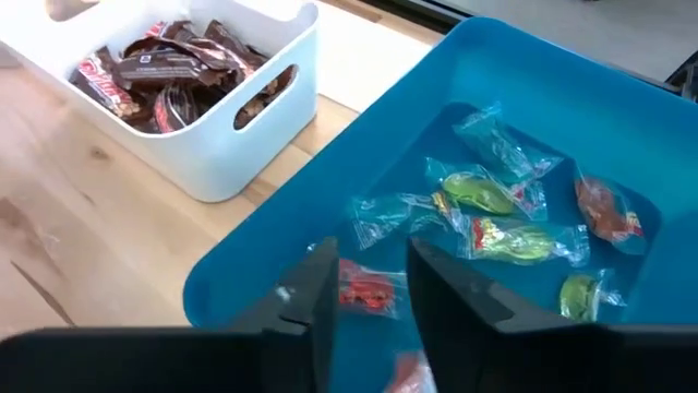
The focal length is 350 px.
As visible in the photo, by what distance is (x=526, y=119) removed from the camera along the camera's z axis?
0.860 ft

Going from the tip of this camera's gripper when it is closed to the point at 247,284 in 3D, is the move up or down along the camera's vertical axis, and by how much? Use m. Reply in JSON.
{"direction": "down", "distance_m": 0.029}

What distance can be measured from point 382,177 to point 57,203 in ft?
0.745

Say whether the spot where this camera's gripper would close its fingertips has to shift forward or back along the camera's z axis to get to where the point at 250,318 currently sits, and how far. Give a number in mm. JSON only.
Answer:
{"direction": "back", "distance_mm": 49}

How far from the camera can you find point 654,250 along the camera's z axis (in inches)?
8.52

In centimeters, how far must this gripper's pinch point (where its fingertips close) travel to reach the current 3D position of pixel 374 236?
10.7

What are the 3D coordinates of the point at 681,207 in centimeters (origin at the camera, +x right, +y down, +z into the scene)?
(21.0, 0.8, 22.1)

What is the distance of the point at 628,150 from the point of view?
0.758ft

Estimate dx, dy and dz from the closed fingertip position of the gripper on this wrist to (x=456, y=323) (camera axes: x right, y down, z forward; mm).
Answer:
(12, 8, -37)

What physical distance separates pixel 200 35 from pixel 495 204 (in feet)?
0.952

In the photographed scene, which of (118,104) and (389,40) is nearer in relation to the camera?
(118,104)

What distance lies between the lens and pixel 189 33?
313mm

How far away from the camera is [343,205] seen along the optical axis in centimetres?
22.9

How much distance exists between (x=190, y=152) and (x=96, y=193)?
11.6 cm

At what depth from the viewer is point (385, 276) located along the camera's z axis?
203 mm

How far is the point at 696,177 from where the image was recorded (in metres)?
0.213

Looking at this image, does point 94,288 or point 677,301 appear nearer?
point 677,301

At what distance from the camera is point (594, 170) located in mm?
247

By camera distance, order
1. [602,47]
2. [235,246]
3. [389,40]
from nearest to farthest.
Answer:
[235,246]
[389,40]
[602,47]

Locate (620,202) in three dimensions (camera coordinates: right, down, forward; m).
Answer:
(0.176, 0.005, 0.227)

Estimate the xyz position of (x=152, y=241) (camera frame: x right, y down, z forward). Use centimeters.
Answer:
(-12.7, 3.1, 22.9)

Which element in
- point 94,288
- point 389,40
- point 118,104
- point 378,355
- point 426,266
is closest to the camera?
point 426,266

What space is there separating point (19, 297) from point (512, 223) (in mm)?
302

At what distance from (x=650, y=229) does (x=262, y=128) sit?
25.7 centimetres

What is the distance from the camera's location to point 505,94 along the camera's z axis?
263mm

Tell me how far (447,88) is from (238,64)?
0.154m
